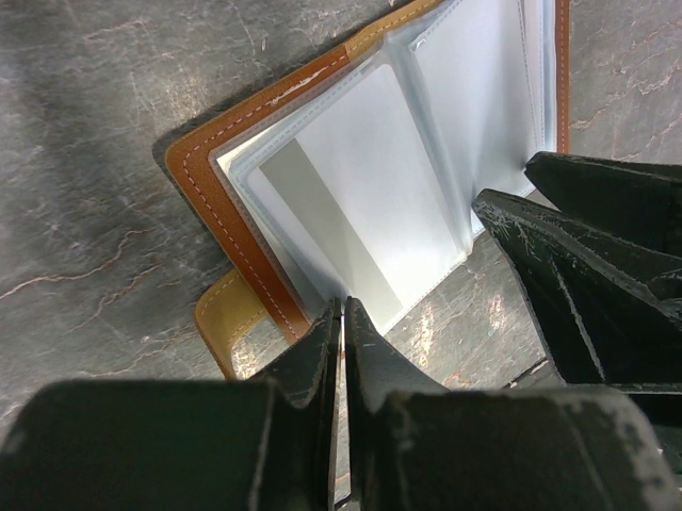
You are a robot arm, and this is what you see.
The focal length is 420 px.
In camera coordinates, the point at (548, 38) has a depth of 16.5 centimeters.
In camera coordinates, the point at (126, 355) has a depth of 11.7 centimeters.
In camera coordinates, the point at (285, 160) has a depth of 11.7 centimeters.
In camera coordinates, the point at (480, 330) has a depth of 22.9 centimeters.
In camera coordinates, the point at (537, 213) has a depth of 14.3 centimeters.
